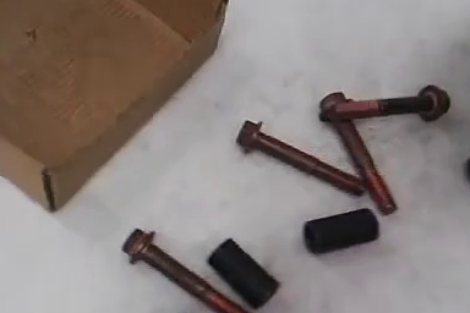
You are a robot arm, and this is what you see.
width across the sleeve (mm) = 17
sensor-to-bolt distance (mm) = 289
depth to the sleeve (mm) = 298
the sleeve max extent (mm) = 38
